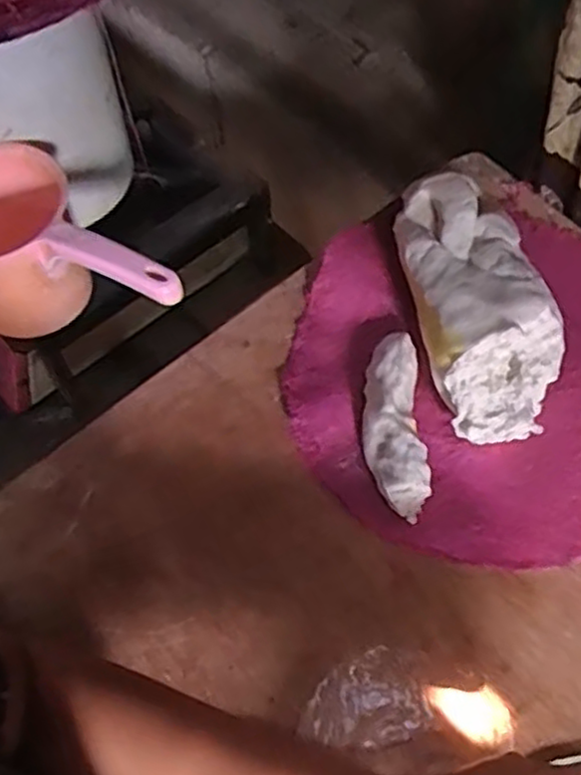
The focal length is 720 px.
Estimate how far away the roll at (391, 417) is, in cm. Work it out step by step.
Opposite edges: (388, 335), (411, 524)
Actual span ≈ 15.2 cm
Span in pixels = √((411 - 388)² + (524 - 335)²) = 190 px
Depth = focal length · actual span / span in pixels = 720 · 15.2 / 190 = 57.6 cm
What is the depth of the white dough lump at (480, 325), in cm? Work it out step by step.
Opposite edges: (449, 171), (522, 439)
Actual span ≈ 22.6 cm
Span in pixels = √((522 - 449)² + (439 - 171)²) = 278 px
Depth = focal length · actual span / span in pixels = 720 · 22.6 / 278 = 58.5 cm
